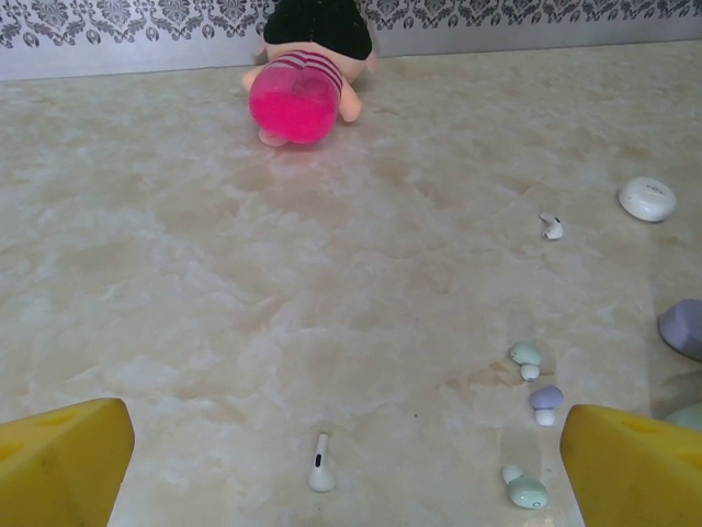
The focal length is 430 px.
Suppose the white stemmed earbud at (319, 464) stays put and the lavender earbud at (545, 401) is blown away from it. Would the lavender earbud at (545, 401) drift to the right in the photo? Answer: yes
Suppose the lavender case at (686, 327) gets bumped leftward in the photo. Does that move it toward the centre? Answer: yes
Camera's view: is rightward or leftward the way to push the mint earbud at (525, 354) so it ends up touching the white stemmed earbud at (319, 464)? Answer: leftward
Suppose a fan blew on the mint earbud at (525, 354) from the side that faces the centre of the picture. Which way would it get pushed, right or left? Answer: right
Suppose two copies of the lavender earbud at (545, 401) slid sideways at the same speed in opposite directions. Which way, right or left, is the one that exits the photo last going? Answer: left
